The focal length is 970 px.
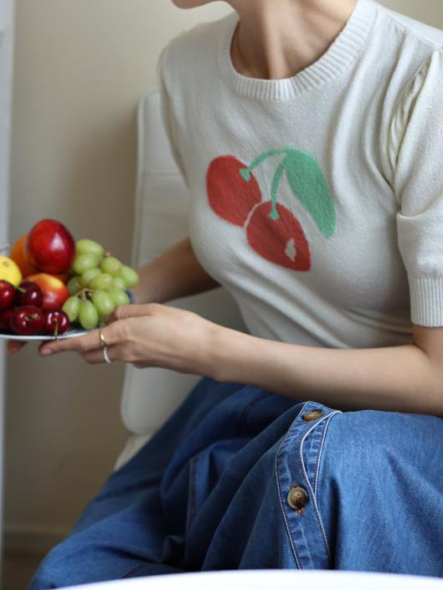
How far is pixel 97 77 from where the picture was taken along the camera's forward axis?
178cm

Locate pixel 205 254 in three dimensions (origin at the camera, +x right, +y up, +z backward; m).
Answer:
(-0.02, 0.06, -1.40)

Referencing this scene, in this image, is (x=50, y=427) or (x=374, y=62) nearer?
(x=374, y=62)

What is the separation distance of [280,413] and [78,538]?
302 millimetres

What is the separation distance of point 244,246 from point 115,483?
407 millimetres

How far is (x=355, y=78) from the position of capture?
1.21 meters

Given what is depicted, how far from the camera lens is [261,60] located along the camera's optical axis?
133 cm

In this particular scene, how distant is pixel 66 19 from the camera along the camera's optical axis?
1759mm

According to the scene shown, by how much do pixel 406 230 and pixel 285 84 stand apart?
26 cm

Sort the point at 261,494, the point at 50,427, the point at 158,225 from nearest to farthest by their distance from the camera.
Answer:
the point at 261,494
the point at 158,225
the point at 50,427

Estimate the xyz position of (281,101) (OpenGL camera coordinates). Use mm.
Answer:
(80, 256, -1278)

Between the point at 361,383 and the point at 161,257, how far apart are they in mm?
484

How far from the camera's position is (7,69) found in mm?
1692

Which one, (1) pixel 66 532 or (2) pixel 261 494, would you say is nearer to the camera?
(2) pixel 261 494

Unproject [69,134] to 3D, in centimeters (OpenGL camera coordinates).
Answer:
(-29, 30, -182)

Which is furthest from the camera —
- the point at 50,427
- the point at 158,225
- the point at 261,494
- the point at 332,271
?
the point at 50,427

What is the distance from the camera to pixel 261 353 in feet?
3.96

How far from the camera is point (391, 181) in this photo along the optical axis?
3.94ft

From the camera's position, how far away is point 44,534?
2030 mm

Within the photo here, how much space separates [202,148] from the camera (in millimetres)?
1400

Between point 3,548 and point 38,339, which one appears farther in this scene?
point 3,548

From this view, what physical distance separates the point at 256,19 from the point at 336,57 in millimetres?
127

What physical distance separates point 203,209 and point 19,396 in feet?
2.50
